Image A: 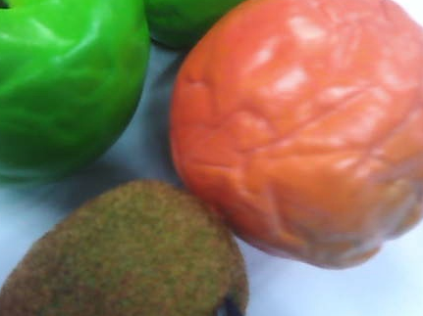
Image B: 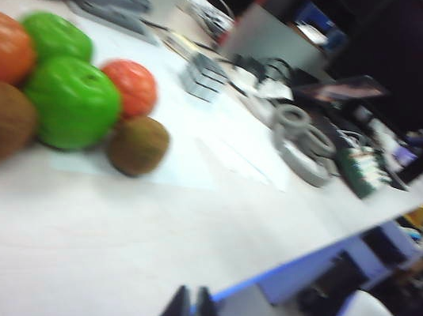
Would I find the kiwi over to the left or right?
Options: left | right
left
